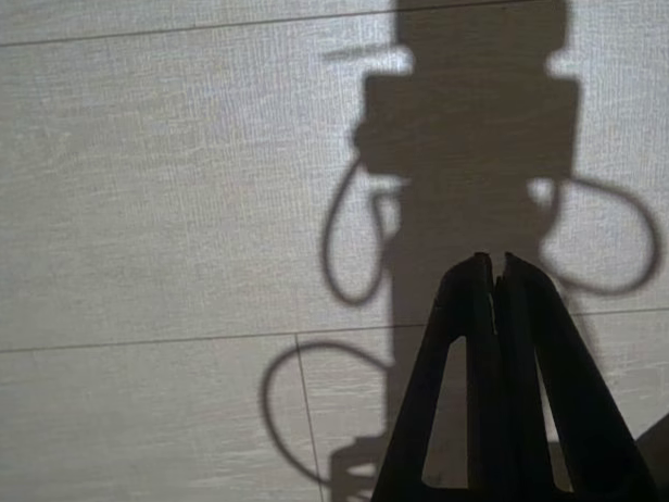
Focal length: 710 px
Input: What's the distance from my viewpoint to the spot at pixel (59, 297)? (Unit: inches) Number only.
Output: 20.0
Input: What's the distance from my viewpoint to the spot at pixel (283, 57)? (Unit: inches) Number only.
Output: 17.3
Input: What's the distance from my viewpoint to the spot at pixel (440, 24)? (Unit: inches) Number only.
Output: 16.5
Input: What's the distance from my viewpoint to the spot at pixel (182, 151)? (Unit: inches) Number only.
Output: 18.3
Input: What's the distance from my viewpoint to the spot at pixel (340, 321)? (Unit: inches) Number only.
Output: 19.0
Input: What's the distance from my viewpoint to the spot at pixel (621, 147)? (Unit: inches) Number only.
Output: 16.6
